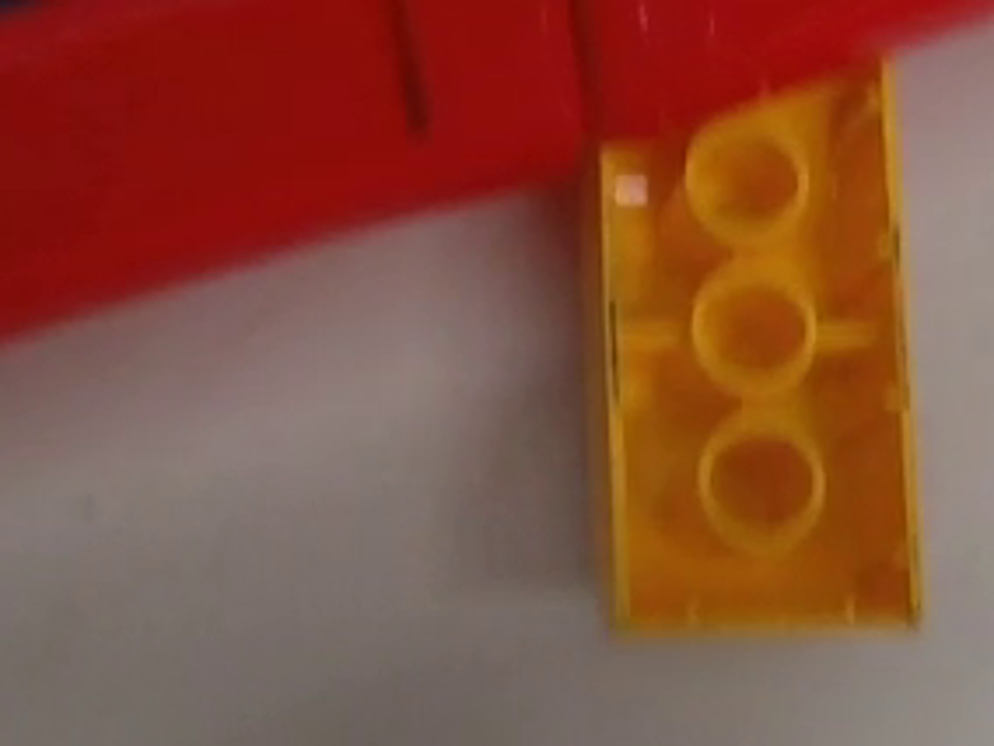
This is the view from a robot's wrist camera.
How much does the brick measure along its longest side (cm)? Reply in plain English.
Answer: It's about 5.6 cm long.
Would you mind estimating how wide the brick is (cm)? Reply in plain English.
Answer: 3.1 cm, roughly.
